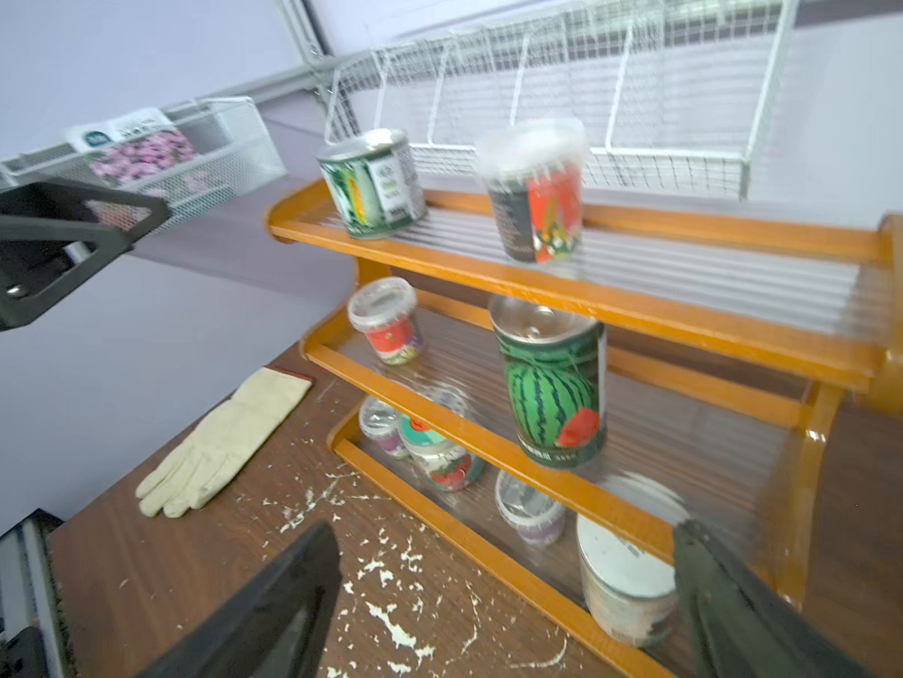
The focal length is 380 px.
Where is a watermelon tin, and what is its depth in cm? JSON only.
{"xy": [553, 344], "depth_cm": 21.6}
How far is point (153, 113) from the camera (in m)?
0.538
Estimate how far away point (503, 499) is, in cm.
36.1
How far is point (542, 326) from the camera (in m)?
0.228
